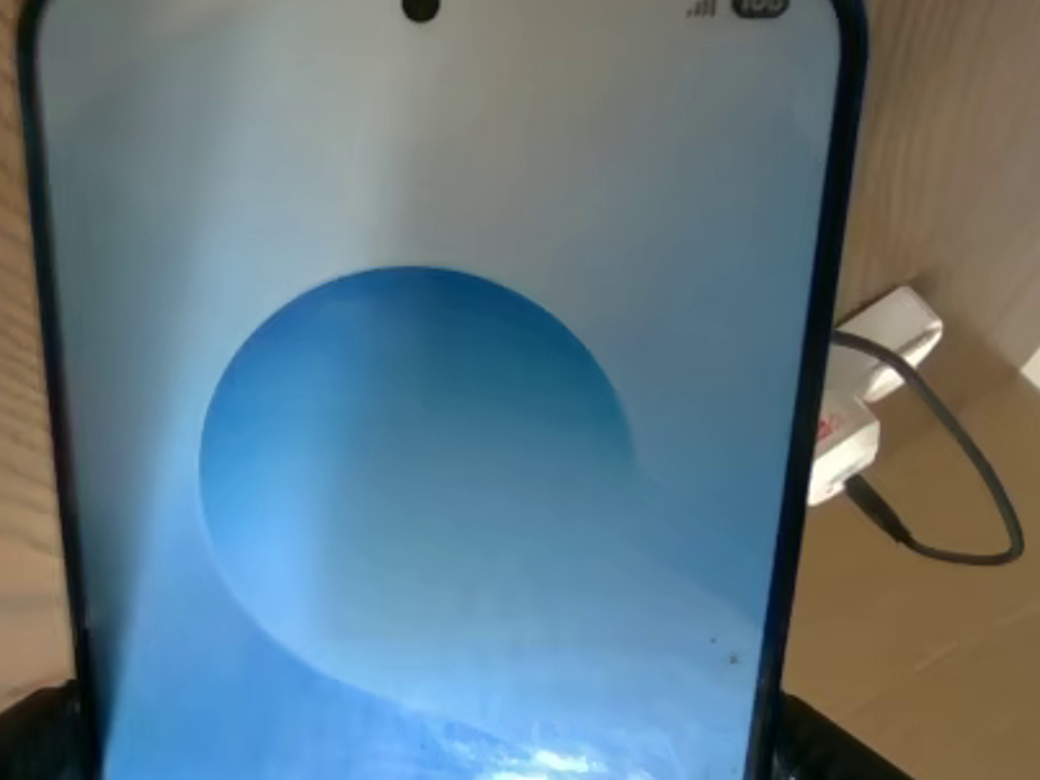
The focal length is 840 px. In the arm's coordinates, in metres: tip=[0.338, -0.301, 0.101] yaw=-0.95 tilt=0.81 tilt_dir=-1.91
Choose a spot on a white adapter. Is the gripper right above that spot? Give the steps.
White adapter: at (899, 324)
Spot straight below the gripper: (418, 739)
Offset right in the image ≈ 0.307 m
Offset up in the image ≈ -0.224 m (as if seen from straight overhead; perspective puts the point's pixel above the landing spot)
Image right, in the arm's axes = (cos(yaw), sin(yaw)) = (cos(-0.95), sin(-0.95)) = (0.582, -0.813)
Image up, in the arm's axes = (-sin(yaw), cos(yaw)) = (0.813, 0.582)
Move = offset right * image right + offset up * image up = 0.307 * (0.582, -0.813) + (-0.224) * (0.813, 0.582) = (-0.003, -0.380) m
Target = tip + move = (0.338, -0.301) + (-0.003, -0.380) = (0.335, -0.681) m
Distance to move = sqrt((-0.003)^2 + (-0.380)^2) = 0.380 m
Lined up (within 0.02 m)? 0.380 >= 0.02, so no
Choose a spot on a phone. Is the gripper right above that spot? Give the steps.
Phone: at (440, 207)
Spot straight below the gripper: (418, 739)
Offset right in the image ≈ 0.020 m
Offset up in the image ≈ 0.046 m
Image right, in the arm's axes = (cos(yaw), sin(yaw)) = (cos(-0.95), sin(-0.95)) = (0.582, -0.813)
Image up, in the arm's axes = (-sin(yaw), cos(yaw)) = (0.813, 0.582)
Move = offset right * image right + offset up * image up = 0.020 * (0.582, -0.813) + 0.046 * (0.813, 0.582) = (0.049, 0.011) m
Target = tip + move = (0.338, -0.301) + (0.049, 0.011) = (0.387, -0.290) m
Distance to move = sqrt(0.049^2 + 0.011^2) = 0.050 m
Lined up (within 0.02 m)? 0.050 >= 0.02, so no
